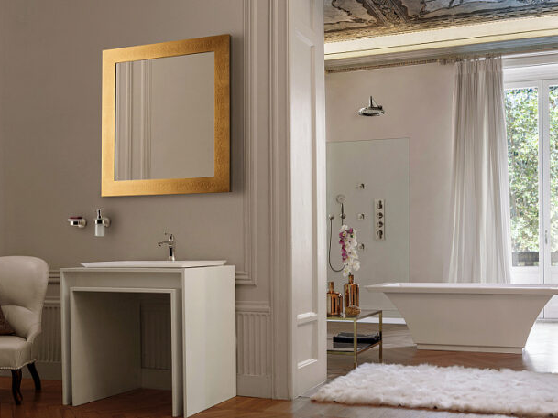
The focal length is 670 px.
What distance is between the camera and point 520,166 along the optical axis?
23.8ft

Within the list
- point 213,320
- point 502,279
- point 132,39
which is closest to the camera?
point 213,320

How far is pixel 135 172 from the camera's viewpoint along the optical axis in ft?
14.2

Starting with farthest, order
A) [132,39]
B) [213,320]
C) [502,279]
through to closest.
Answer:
[502,279]
[132,39]
[213,320]

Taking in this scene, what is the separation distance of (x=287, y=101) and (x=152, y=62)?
3.21 feet

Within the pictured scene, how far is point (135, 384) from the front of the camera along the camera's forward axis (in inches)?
168

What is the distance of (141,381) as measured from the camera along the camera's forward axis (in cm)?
429

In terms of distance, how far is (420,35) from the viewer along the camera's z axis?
24.9 feet

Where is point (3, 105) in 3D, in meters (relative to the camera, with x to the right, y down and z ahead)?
(-1.89, -0.72, 4.86)

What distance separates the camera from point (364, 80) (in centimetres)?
786

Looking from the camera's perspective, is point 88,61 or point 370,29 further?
point 370,29

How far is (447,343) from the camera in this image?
5400mm

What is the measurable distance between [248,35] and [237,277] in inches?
56.6

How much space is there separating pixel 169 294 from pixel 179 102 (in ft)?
3.85

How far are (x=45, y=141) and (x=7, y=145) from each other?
34cm

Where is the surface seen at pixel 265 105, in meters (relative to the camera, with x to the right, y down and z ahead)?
(-0.08, -0.61, 3.96)

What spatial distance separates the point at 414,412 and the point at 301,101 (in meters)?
1.91

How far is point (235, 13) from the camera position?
409cm

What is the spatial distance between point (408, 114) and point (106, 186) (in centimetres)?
420

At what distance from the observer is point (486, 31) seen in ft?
23.6

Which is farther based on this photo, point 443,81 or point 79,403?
point 443,81

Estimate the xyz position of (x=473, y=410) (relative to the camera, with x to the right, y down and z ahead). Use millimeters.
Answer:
(993, 1033, 3361)

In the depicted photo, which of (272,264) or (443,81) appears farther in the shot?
(443,81)
